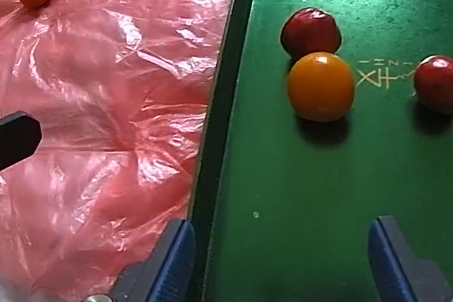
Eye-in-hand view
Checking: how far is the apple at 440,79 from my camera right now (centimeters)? 20.9 cm from the camera.
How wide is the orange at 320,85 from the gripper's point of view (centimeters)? roughly 3.6 cm
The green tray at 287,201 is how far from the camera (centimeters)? 21.6 cm, roughly.
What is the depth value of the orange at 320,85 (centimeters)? About 21.2 cm.
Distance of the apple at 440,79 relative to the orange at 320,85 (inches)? It's about 2.6 in.
